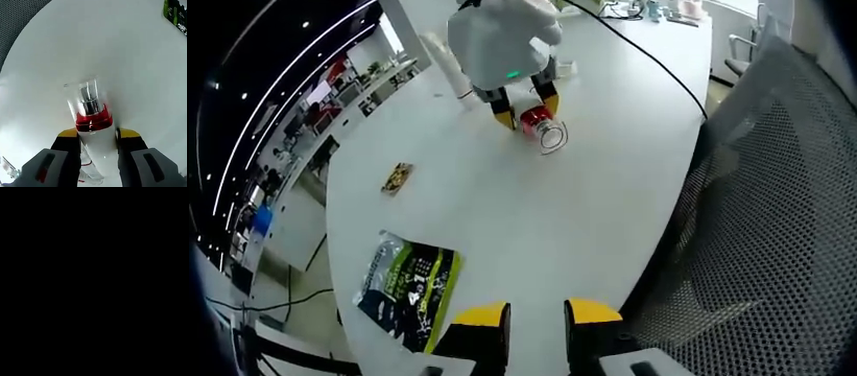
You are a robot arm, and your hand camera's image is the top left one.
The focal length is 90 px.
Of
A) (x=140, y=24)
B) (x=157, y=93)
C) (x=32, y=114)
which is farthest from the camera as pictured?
(x=32, y=114)

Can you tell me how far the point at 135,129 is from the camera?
12.1 cm

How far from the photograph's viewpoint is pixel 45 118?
0.420 feet

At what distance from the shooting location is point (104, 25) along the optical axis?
0.089 m

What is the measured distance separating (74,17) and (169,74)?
0.155 metres

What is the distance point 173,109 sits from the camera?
0.357ft

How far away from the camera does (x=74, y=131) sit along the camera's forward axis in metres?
0.096

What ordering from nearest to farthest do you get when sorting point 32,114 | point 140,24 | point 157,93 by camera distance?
point 140,24 → point 157,93 → point 32,114

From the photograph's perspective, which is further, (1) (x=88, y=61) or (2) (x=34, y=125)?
(2) (x=34, y=125)

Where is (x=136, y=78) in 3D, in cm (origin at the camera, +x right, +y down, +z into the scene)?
(5.3, -1.8, 10.2)

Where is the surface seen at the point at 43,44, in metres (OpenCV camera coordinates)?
(-0.070, -0.066, 0.099)

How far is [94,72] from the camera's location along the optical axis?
0.105 metres

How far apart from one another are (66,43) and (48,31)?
40mm

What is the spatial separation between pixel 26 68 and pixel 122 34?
145 millimetres

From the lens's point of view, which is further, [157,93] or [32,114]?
[32,114]

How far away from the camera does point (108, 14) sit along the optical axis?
83 mm

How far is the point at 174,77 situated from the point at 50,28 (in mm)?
195

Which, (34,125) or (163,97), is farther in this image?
(34,125)

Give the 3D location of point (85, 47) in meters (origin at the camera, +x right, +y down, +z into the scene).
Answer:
(-0.010, -0.054, 0.098)

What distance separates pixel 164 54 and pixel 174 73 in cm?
3.4

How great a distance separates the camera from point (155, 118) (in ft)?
0.377

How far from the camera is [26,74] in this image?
0.112 m
